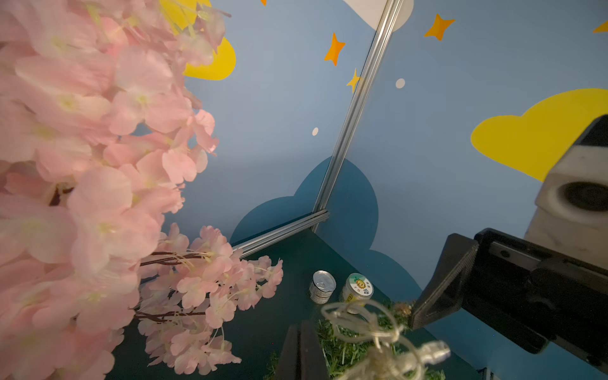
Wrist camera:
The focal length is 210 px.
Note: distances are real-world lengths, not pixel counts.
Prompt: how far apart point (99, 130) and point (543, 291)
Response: 0.282 metres or so.

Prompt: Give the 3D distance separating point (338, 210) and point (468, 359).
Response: Around 0.589 metres, point to point.

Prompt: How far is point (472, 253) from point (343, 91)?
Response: About 0.574 metres, straight-line.

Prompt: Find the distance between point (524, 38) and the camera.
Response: Looks like 0.450 metres.

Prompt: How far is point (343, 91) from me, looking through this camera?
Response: I'd estimate 0.625 metres.

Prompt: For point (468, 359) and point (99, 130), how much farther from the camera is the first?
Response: by 0.556 metres

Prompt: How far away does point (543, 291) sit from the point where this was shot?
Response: The camera is 0.150 metres from point (543, 291).

